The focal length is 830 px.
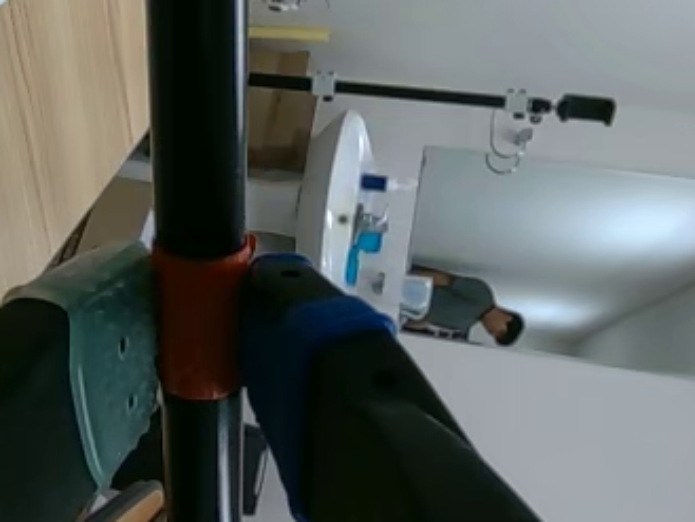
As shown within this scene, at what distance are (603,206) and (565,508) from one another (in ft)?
3.054

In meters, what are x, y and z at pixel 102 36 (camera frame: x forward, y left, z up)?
(0.589, 0.179, 0.163)

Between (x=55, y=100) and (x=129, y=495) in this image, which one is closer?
(x=55, y=100)

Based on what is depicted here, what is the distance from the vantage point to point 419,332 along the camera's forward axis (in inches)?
103.05

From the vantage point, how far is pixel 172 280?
0.373ft

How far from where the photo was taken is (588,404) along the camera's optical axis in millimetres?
2534

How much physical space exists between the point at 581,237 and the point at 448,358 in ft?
1.854

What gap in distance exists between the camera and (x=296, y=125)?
8.412 ft

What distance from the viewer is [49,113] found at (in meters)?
0.525

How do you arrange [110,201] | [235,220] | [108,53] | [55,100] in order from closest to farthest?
[235,220], [55,100], [108,53], [110,201]

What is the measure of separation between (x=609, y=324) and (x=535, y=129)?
0.656 meters

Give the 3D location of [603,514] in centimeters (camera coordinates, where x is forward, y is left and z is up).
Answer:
(246.0, -73.7, -73.6)

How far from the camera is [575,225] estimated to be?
8.741 ft

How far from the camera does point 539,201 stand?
268.4 centimetres

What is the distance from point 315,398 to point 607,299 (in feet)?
8.690

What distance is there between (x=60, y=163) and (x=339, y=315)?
1.633 ft

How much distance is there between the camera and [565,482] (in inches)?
97.94

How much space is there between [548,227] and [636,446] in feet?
2.326

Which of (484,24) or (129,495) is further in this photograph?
(484,24)

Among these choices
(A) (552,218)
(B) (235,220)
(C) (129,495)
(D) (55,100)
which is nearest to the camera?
(B) (235,220)

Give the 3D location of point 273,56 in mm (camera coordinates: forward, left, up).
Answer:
(2559, 232, 636)

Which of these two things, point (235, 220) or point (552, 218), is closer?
point (235, 220)

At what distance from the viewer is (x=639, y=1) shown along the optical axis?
7.014 feet
